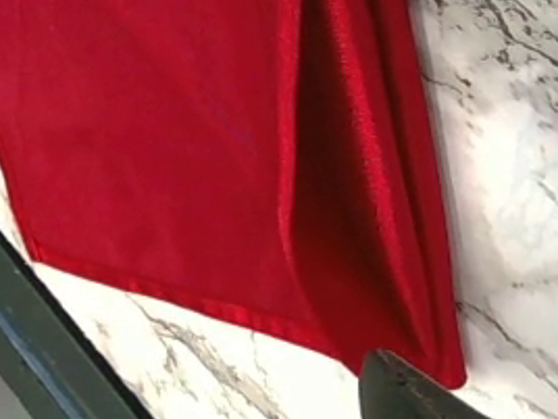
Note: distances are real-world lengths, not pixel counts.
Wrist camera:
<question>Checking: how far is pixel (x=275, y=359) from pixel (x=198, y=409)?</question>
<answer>approximately 0.074 metres</answer>
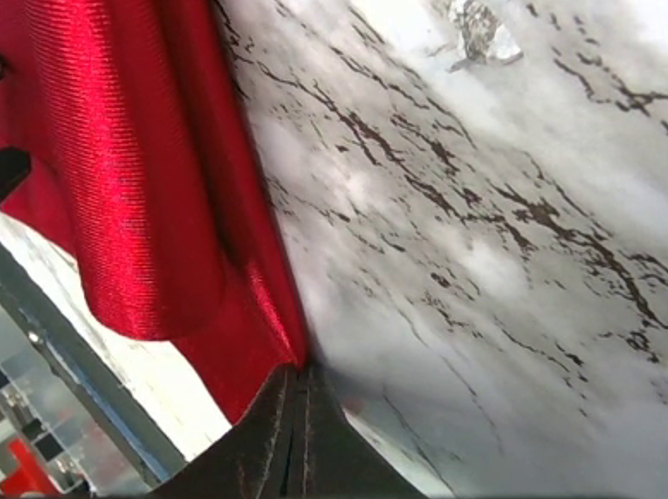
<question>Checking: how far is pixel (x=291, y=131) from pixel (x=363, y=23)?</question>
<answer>approximately 0.027 metres</answer>
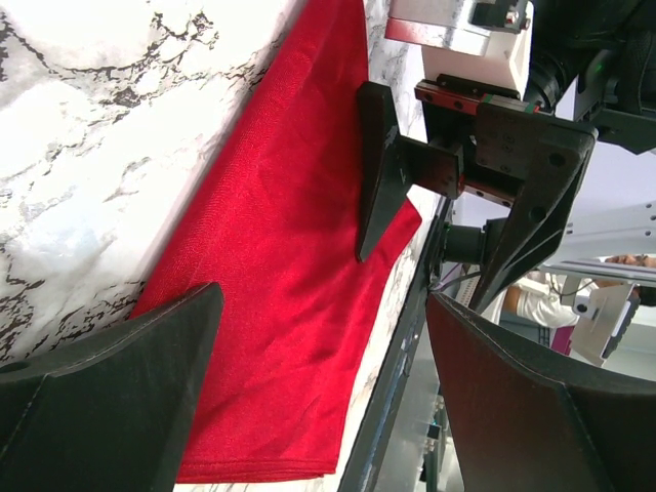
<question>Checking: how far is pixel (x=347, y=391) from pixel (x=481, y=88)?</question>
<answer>approximately 0.225 metres</answer>
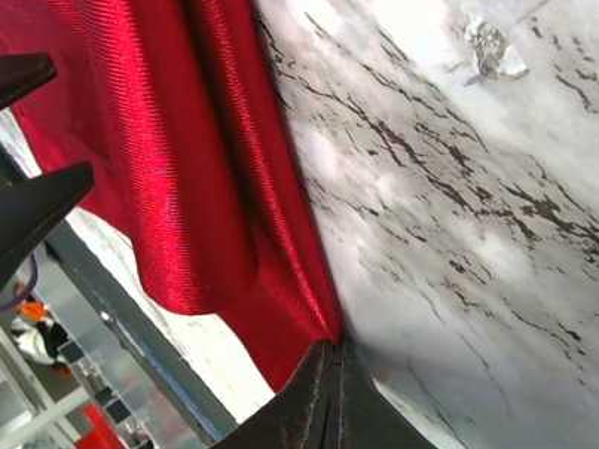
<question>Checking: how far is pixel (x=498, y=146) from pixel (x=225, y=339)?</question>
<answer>approximately 0.183 metres</answer>
